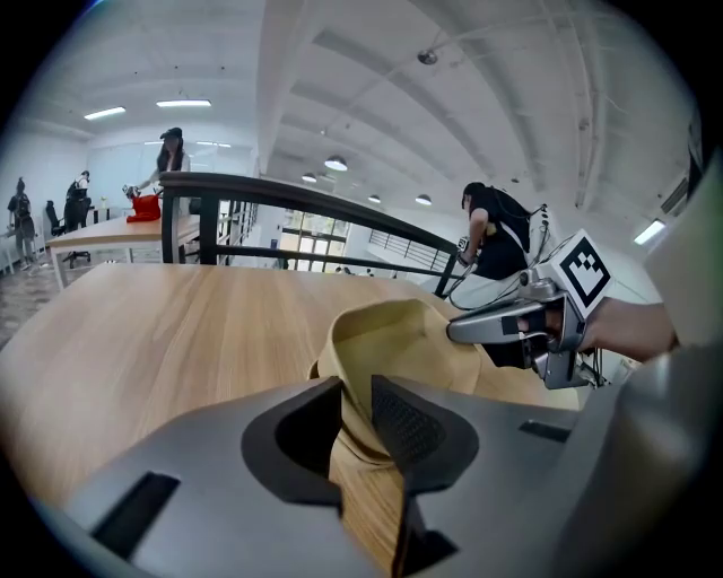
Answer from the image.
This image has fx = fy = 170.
Q: In three-dimensional space, how far apart are the point at (x=438, y=156) and the point at (x=294, y=357)?
A: 5.95 m
Q: In three-dimensional space, how far apart are the point at (x=459, y=201) and the point at (x=392, y=294)?
A: 6.49 m
Q: In three-dimensional space, how far apart are the point at (x=477, y=149) and the point at (x=442, y=303)?
A: 5.05 m
Q: Is the point at (x=392, y=294) nearer the camera than the point at (x=294, y=357), or is it the reverse?
A: the point at (x=294, y=357)
Q: Tell me how much more distant the point at (x=426, y=263) is than the point at (x=442, y=303).
A: 5.86 m
Q: Estimate the depth separation of the point at (x=459, y=201) relative to the point at (x=477, y=149).
A: 2.08 m
Q: Depth of the point at (x=438, y=156) from the viewer?
A: 3.95 m
